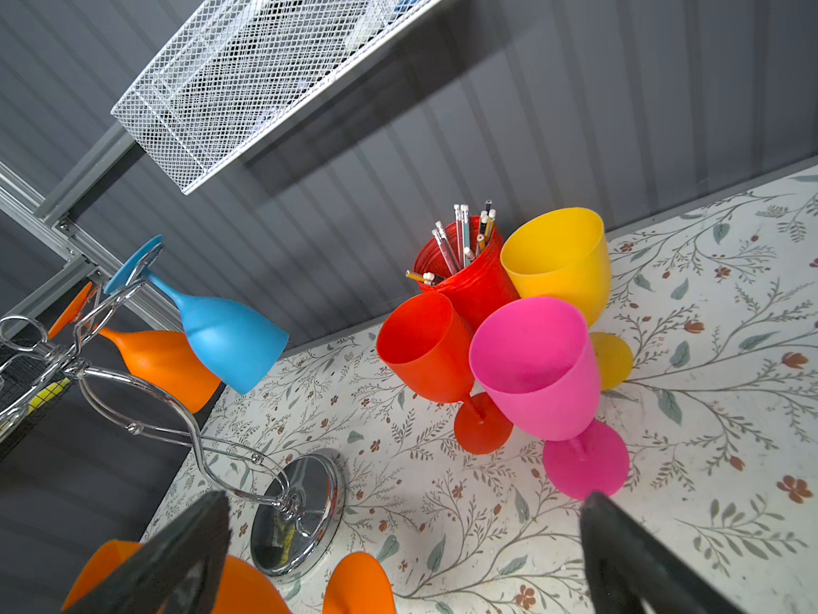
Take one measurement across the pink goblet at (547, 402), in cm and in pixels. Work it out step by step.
Real size ≈ 18.5 cm
Edges: (514, 301), (578, 498)
Size in the image = √((578 − 514)² + (498 − 301)²) = 207 px
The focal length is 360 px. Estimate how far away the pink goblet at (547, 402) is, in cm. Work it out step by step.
Distance = focal length × real size / size in the image = 360 × 18.5 / 207 = 32.2 cm
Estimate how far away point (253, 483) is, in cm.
57.8
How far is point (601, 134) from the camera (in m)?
0.455
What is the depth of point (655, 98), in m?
0.421
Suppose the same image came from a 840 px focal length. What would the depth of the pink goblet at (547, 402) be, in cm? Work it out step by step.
Distance = focal length × real size / size in the image = 840 × 18.5 / 207 = 75.1 cm
